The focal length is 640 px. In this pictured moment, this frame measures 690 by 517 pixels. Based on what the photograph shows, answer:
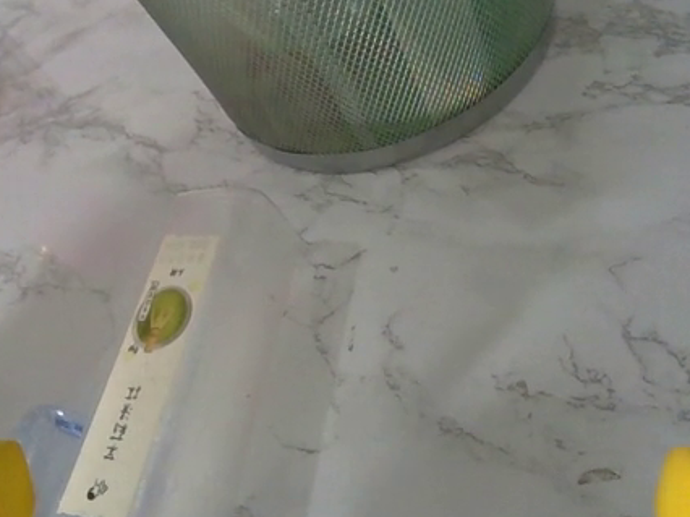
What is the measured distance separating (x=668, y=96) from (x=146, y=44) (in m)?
0.392

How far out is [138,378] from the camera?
0.844 feet

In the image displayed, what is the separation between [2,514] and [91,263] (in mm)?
328

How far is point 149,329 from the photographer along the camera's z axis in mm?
269

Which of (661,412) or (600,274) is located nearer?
(661,412)

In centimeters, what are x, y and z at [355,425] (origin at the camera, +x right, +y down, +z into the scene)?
(0.4, 7.1, 27.7)

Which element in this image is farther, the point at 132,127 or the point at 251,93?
the point at 132,127

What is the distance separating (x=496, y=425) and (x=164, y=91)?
1.127 feet

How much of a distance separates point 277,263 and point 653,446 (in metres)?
0.176

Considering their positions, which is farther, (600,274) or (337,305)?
(337,305)

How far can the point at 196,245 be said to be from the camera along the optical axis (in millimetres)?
285

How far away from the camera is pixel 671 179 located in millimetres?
284

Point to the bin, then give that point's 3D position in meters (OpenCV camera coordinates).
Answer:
(373, 0), at (0.012, -0.106, 0.258)

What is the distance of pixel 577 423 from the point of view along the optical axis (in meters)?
0.246

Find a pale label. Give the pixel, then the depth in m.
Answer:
(154, 373), 0.256 m

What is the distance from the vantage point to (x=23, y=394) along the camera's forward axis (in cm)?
35.7

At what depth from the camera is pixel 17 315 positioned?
0.394m

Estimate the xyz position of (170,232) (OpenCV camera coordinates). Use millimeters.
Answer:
(-81, -12, 297)

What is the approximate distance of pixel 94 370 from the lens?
1.138 feet
